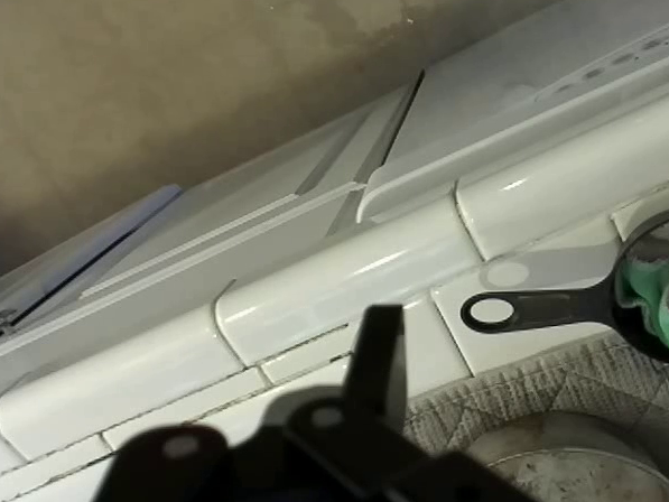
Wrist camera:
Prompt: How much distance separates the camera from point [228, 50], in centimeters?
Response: 140.9 centimeters

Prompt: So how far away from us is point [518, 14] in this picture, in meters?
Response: 1.284 meters

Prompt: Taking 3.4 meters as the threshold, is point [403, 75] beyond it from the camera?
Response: no

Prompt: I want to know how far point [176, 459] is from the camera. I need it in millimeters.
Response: 110 millimeters

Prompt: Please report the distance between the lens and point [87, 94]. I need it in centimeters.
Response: 148.6 centimeters

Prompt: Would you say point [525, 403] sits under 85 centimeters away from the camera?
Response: yes

